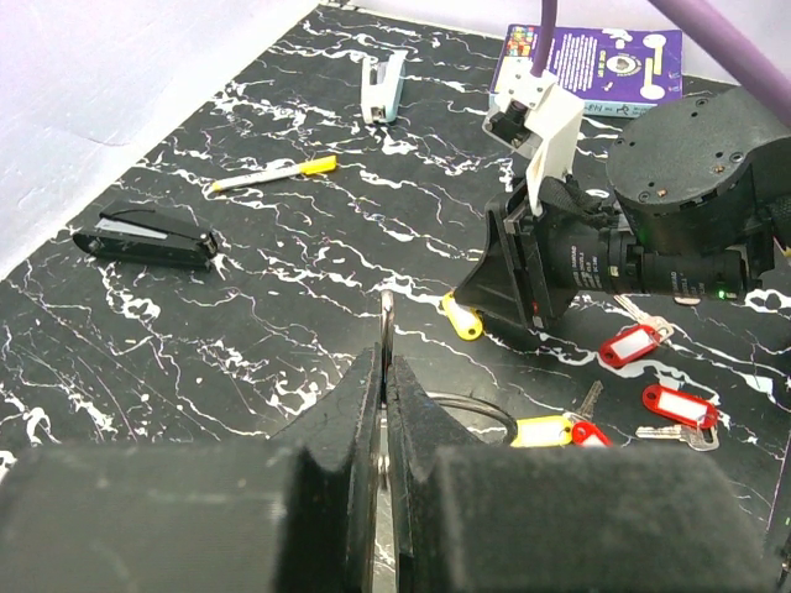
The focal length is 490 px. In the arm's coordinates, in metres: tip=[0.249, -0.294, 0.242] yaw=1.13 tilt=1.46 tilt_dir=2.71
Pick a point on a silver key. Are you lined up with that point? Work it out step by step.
Silver key: at (682, 433)
Where the gripper would land if lowered straight down: (421, 507)
Error right in the image ≈ 0.187 m
Error up in the image ≈ 0.045 m
Image right, in the arm's axes = (cos(yaw), sin(yaw)) = (cos(1.13), sin(1.13)) = (0.427, 0.904)
Image up, in the arm's axes = (-sin(yaw), cos(yaw)) = (-0.904, 0.427)
Move = error right × image right + error up × image up = 0.187 × (0.427, 0.904) + 0.045 × (-0.904, 0.427) = (0.039, 0.188) m
Target = tip + move = (0.249, -0.294) + (0.039, 0.188) = (0.288, -0.106) m
Length of the move = √(0.039² + 0.188²) = 0.192 m
Lined up (within 0.02 m)? 0.192 ≥ 0.02, so no
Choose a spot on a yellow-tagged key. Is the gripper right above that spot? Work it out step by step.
Yellow-tagged key: at (550, 431)
Where the gripper would land if lowered straight down: (421, 507)
Error right in the image ≈ 0.095 m
Error up in the image ≈ 0.048 m
Image right, in the arm's axes = (cos(yaw), sin(yaw)) = (cos(1.13), sin(1.13)) = (0.427, 0.904)
Image up, in the arm's axes = (-sin(yaw), cos(yaw)) = (-0.904, 0.427)
Move = error right × image right + error up × image up = 0.095 × (0.427, 0.904) + 0.048 × (-0.904, 0.427) = (-0.003, 0.106) m
Target = tip + move = (0.249, -0.294) + (-0.003, 0.106) = (0.246, -0.188) m
Length of the move = √((-0.003)² + 0.106²) = 0.106 m
Lined up (within 0.02 m)? 0.106 ≥ 0.02, so no
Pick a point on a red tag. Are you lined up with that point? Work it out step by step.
Red tag: at (685, 408)
Where the gripper would land if lowered straight down: (421, 507)
Error right in the image ≈ 0.191 m
Error up in the image ≈ 0.060 m
Image right, in the arm's axes = (cos(yaw), sin(yaw)) = (cos(1.13), sin(1.13)) = (0.427, 0.904)
Image up, in the arm's axes = (-sin(yaw), cos(yaw)) = (-0.904, 0.427)
Move = error right × image right + error up × image up = 0.191 × (0.427, 0.904) + 0.060 × (-0.904, 0.427) = (0.027, 0.198) m
Target = tip + move = (0.249, -0.294) + (0.027, 0.198) = (0.276, -0.096) m
Length of the move = √(0.027² + 0.198²) = 0.200 m
Lined up (within 0.02 m)? 0.200 ≥ 0.02, so no
